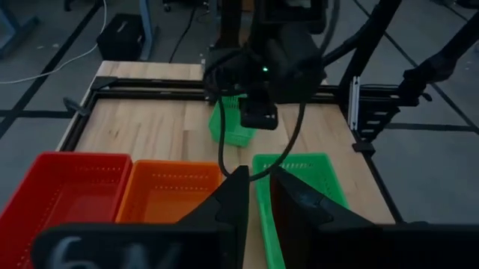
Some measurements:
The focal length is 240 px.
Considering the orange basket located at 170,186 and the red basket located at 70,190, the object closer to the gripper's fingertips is the orange basket.
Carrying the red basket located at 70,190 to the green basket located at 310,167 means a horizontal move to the right in the frame.
